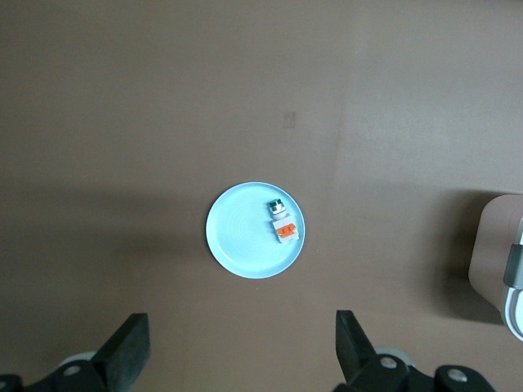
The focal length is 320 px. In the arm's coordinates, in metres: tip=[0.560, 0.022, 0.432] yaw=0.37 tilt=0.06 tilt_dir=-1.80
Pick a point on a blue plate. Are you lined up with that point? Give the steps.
Blue plate: pixel (242, 242)
Where the gripper would land: (266, 200)
Error right in the picture ≈ -0.047 m
Error up in the picture ≈ -0.078 m
Picture right, in the arm's axes = (cos(yaw), sin(yaw)) = (cos(0.37), sin(0.37)) = (0.932, 0.362)
Picture up, in the arm's axes = (-sin(yaw), cos(yaw)) = (-0.362, 0.932)
Move = error right * picture right + error up * picture up = -0.047 * (0.932, 0.362) + (-0.078) * (-0.362, 0.932) = (-0.016, -0.090) m
Goal = tip + move = (0.560, 0.022) + (-0.016, -0.090) = (0.544, -0.068) m
Length of the move = sqrt((-0.016)^2 + (-0.090)^2) = 0.091 m
Lined up (within 0.02 m)? 0.091 >= 0.02, so no
